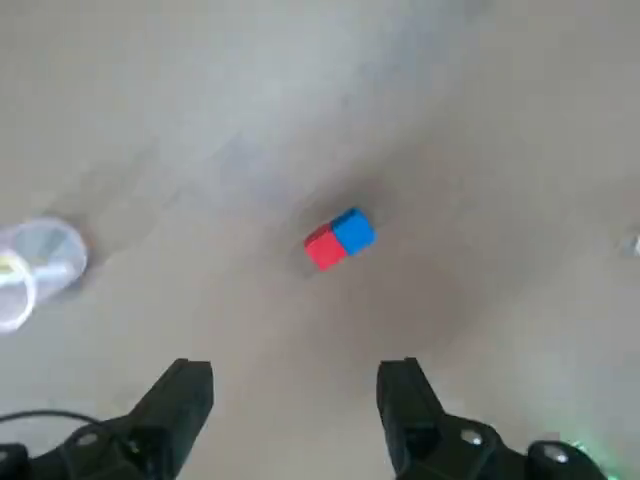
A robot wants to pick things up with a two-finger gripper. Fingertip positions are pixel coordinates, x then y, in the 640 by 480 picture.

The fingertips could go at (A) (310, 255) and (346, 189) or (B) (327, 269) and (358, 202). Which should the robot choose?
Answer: B

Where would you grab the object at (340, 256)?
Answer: [[323, 205], [355, 263]]

